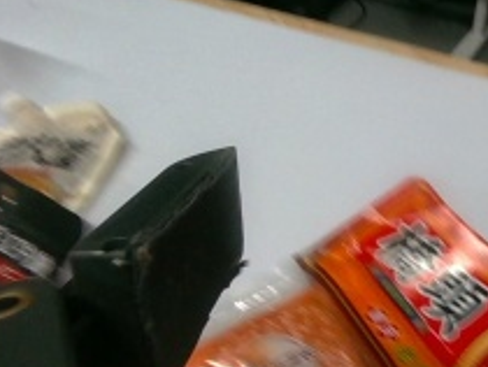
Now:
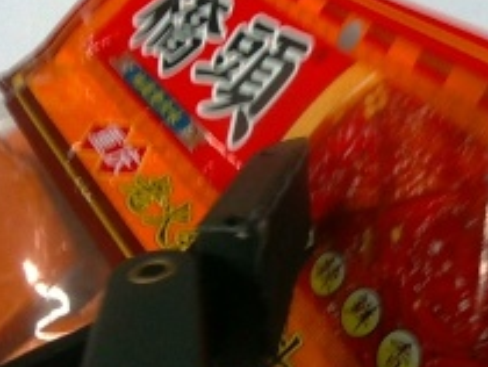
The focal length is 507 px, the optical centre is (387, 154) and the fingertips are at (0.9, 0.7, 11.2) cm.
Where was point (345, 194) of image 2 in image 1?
out of view
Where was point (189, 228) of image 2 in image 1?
out of view
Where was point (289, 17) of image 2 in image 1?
[478, 273]
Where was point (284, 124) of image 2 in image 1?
[476, 333]
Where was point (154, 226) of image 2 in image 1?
out of view
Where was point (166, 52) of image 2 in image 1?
[399, 268]
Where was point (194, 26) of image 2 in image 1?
[416, 258]
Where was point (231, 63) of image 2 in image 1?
[441, 288]
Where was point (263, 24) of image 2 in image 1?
[461, 271]
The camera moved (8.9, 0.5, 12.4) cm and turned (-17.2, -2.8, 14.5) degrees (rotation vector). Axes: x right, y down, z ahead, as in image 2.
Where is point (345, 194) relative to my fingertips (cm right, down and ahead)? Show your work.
In image 1: out of view, so can't triangulate
Depth by eye ≈ 9.6 cm
Right of the camera = (x − centre x) × depth ÷ focal length = (345 − 387) × 9.6 ÷ 507 = -0.8 cm
Down from the camera = (y − centre y) × depth ÷ focal length = (194 − 154) × 9.6 ÷ 507 = 0.8 cm
Offset = (right, down, depth) − fingertips = (-0.8, 0.8, 9.6) − (0.9, 0.7, 11.2) = (-1.7, 0.1, -1.6) cm
Is that point where the fingertips would close? yes
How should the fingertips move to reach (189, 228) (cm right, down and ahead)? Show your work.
In image 1: out of view, so can't triangulate
Depth by eye ≈ 11.9 cm
Right of the camera = (x − centre x) × depth ÷ focal length = (189 − 387) × 11.9 ÷ 507 = -4.6 cm
Down from the camera = (y − centre y) × depth ÷ focal length = (228 − 154) × 11.9 ÷ 507 = 1.7 cm
Offset = (right, down, depth) − fingertips = (-4.6, 1.7, 11.9) − (0.9, 0.7, 11.2) = (-5.5, 1.0, 0.7) cm
Is that point where the fingertips would close? no
